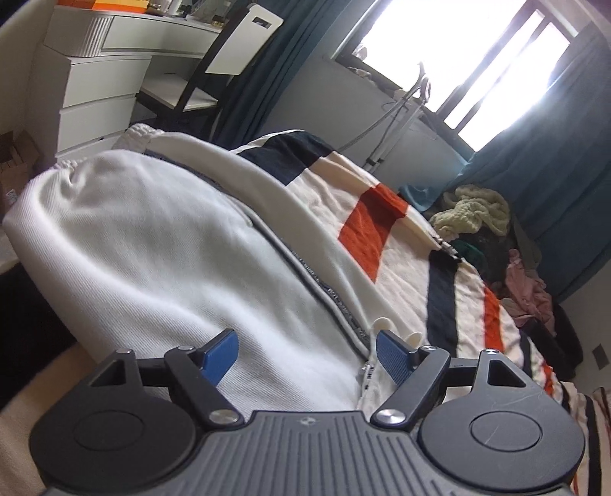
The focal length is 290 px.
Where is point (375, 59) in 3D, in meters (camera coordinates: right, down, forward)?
(0.443, -1.352, 1.477)

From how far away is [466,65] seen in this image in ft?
4.265

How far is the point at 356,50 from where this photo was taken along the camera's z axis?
146.8 cm

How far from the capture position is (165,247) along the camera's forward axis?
0.657 feet

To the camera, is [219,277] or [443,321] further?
[443,321]

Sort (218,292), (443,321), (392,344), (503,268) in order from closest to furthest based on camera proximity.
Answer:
(392,344) → (218,292) → (443,321) → (503,268)

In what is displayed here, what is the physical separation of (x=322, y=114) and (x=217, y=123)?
0.701 m

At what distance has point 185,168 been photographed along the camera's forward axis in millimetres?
284

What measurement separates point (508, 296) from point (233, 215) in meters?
1.506

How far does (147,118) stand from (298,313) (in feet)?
6.114

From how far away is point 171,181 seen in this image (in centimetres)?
23.6

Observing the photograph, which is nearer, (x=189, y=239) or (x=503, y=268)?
(x=189, y=239)

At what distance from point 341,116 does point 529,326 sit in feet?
5.400

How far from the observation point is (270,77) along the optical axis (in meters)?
1.496

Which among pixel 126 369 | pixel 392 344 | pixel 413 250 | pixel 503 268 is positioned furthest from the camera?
pixel 503 268

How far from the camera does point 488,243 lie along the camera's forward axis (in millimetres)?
1273

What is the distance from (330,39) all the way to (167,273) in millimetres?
1883

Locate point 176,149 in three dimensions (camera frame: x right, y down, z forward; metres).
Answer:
(-0.155, -0.134, 0.287)

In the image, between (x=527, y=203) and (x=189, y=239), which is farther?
(x=527, y=203)

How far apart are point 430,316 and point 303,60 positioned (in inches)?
66.65

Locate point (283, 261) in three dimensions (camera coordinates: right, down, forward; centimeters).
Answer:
(-2.6, -0.2, 28.3)

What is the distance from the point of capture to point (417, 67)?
1.169 m

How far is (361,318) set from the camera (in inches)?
12.71
